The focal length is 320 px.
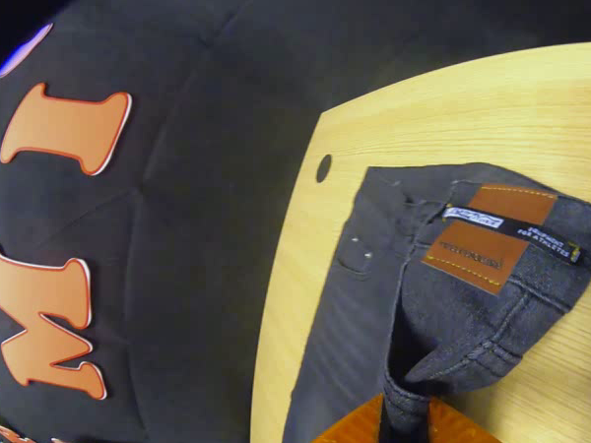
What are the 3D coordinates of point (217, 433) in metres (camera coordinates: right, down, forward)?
(-0.272, 0.613, 0.658)

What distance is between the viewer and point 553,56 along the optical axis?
16.6cm

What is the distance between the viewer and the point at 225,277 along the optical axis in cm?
62.0

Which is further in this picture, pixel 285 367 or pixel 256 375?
pixel 256 375

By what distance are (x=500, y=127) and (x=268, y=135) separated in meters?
0.465

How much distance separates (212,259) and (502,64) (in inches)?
22.65

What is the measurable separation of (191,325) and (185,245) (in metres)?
0.186

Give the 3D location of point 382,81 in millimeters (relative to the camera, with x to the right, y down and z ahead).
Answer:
(155, -340, 587)

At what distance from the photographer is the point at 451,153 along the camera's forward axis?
10.09 inches

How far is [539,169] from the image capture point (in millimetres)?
166

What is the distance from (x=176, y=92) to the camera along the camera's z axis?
1.658 ft

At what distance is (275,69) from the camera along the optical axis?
0.569 metres

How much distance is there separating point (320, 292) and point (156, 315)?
0.362 meters

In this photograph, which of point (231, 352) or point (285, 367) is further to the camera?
point (231, 352)

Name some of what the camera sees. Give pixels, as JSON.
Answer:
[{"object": "dark denim jeans", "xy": [454, 298]}]

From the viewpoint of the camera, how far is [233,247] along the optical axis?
0.619 metres

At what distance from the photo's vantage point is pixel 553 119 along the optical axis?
0.526ft
